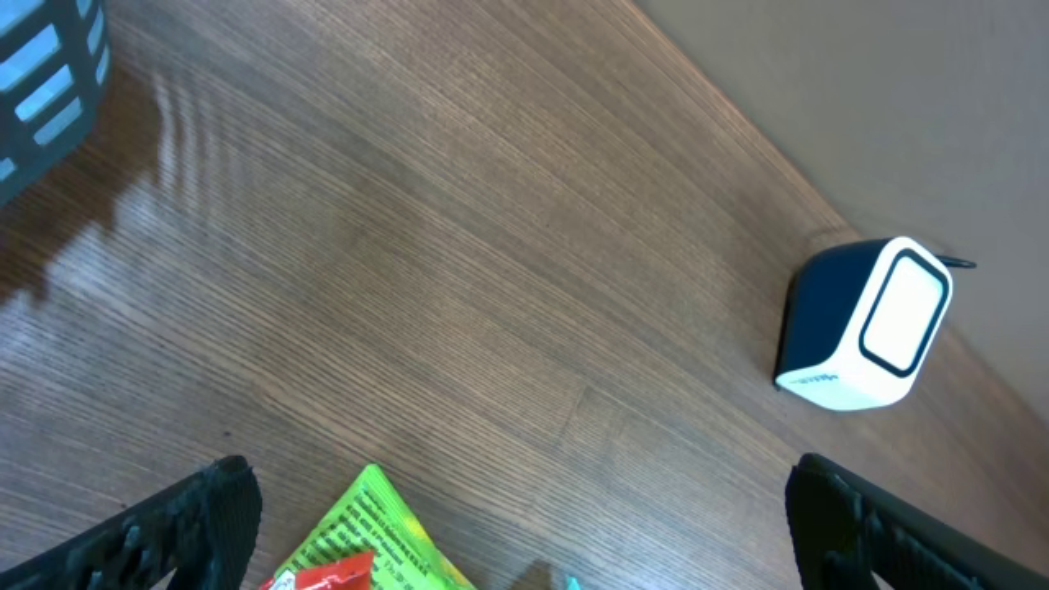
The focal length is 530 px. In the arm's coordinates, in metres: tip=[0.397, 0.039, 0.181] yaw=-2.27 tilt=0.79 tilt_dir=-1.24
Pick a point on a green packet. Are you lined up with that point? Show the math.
Green packet: at (369, 523)
Going straight down, the gripper lands at: (342, 432)
Error right in the image ≈ 0.009 m
Error up in the image ≈ -0.038 m
Image right, in the arm's axes = (cos(yaw), sin(yaw)) = (cos(-2.27), sin(-2.27)) = (-0.644, -0.765)
Image up, in the arm's axes = (-sin(yaw), cos(yaw)) = (0.765, -0.644)
Move = error right × image right + error up × image up = 0.009 × (-0.644, -0.765) + (-0.038) × (0.765, -0.644) = (-0.035, 0.018) m
New position = tip + move = (0.397, 0.039) + (-0.035, 0.018) = (0.362, 0.057) m
Distance to move = √((-0.035)² + 0.018²) = 0.039 m
Lined up (within 0.02 m)? 0.039 ≥ 0.02, so no
